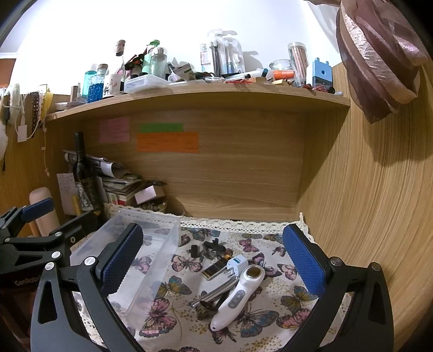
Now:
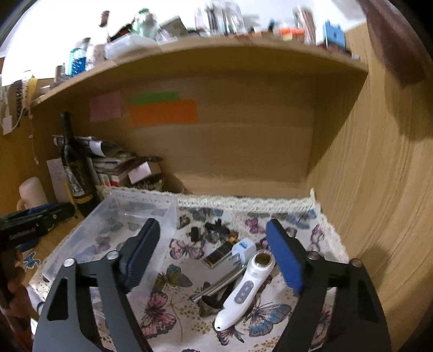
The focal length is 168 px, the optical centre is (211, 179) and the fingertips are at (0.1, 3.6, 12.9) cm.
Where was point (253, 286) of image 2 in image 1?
[244, 294]
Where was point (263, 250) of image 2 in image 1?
[254, 265]
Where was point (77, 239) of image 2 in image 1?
[84, 250]
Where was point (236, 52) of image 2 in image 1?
[234, 96]
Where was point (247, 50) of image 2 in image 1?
[243, 94]
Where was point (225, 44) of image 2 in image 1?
[225, 90]
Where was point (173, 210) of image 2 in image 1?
[175, 230]
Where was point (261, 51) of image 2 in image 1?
[255, 95]
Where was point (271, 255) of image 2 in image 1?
[262, 269]
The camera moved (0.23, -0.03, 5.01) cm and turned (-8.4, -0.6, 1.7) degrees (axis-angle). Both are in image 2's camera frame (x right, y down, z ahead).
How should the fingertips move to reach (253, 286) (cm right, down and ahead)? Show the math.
Same point in image 1: (244, 294)
Lens distortion: too large to triangulate
Depth ~ 20.1 cm
Right of the camera ~ 5.9 cm
Down from the camera ~ 15.3 cm
From the fingertips = (right, down, depth) - fingertips = (5.9, 15.3, 20.1) - (0.1, 3.6, 12.9) = (5.8, 11.7, 7.2) cm
Between the fingers? no
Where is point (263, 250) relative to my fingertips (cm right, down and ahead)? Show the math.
Same point in image 1: (254, 265)
Lens distortion: too large to triangulate
Depth ~ 24.7 cm
Right of the camera ~ 8.5 cm
Down from the camera ~ 11.6 cm
From the fingertips = (right, down, depth) - fingertips = (8.5, 11.6, 24.7) - (0.1, 3.6, 12.9) = (8.4, 8.0, 11.8) cm
Between the fingers? no
